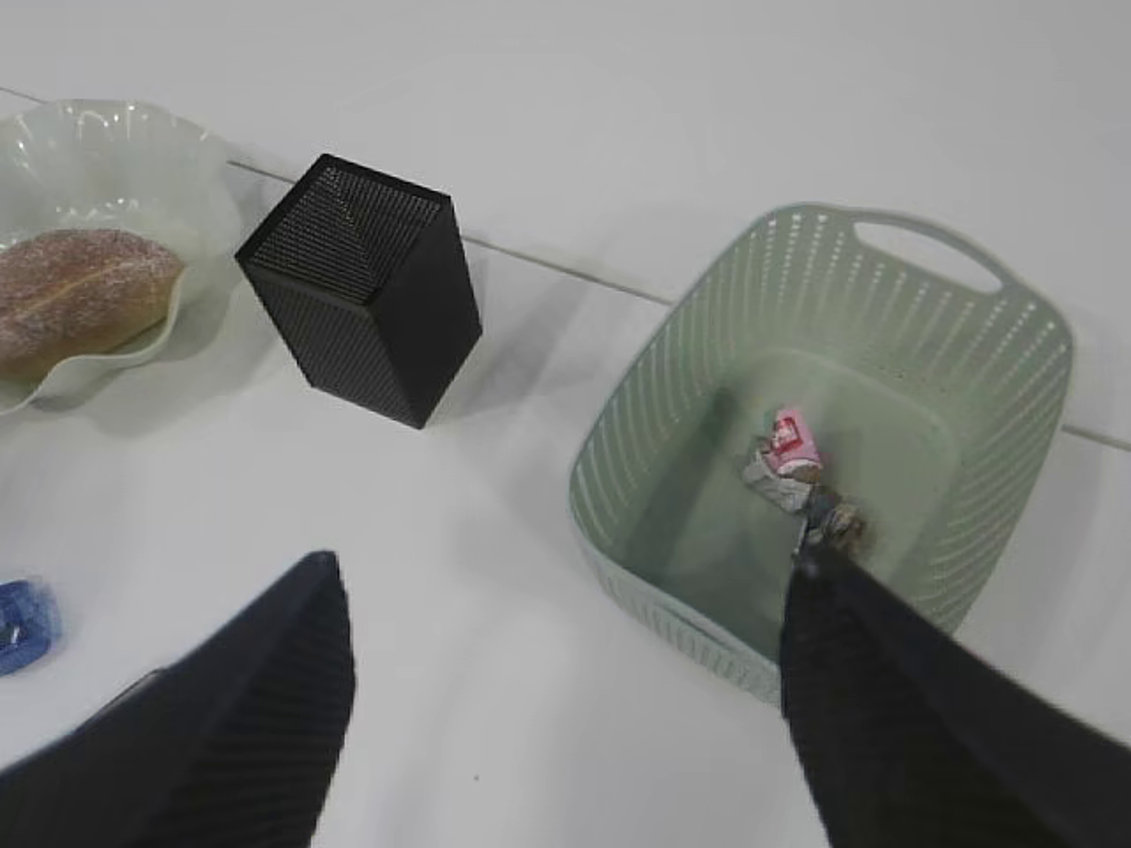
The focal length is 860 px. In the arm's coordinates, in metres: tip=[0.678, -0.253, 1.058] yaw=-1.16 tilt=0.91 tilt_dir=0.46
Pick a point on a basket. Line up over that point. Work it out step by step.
Basket: pixel (928, 380)
Spot straight below the gripper: (591, 754)
Offset right in the image ≈ 0.175 m
Offset up in the image ≈ 0.170 m
Image right, in the arm's axes = (cos(yaw), sin(yaw)) = (cos(-1.16), sin(-1.16)) = (0.399, -0.917)
Image up, in the arm's axes = (-sin(yaw), cos(yaw)) = (0.917, 0.399)
Move = offset right * image right + offset up * image up = 0.175 * (0.399, -0.917) + 0.170 * (0.917, 0.399) = (0.226, -0.093) m
Target = tip + move = (0.678, -0.253) + (0.226, -0.093) = (0.904, -0.346) m
Distance to move = sqrt(0.226^2 + (-0.093)^2) = 0.244 m
Lined up before the move (within 0.02 m)? 0.244 >= 0.02, so no
